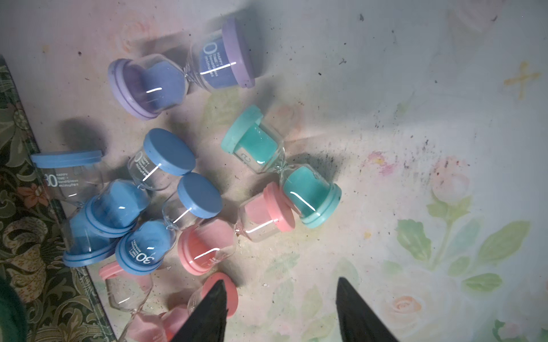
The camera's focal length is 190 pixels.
the surface at [335, 145] z distance from camera (centimetres) = 18.2
the surface at [146, 21] z distance from camera (centimetres) = 16.9
the surface at [49, 222] z distance from camera (centimetres) = 21.8
the surface at [397, 301] z distance from camera (centimetres) = 21.5
the surface at [415, 132] z distance from camera (centimetres) = 17.4
the surface at [503, 156] z distance from camera (centimetres) = 17.4
line length the surface at [503, 156] to the surface at [397, 301] (centimetres) = 16.9
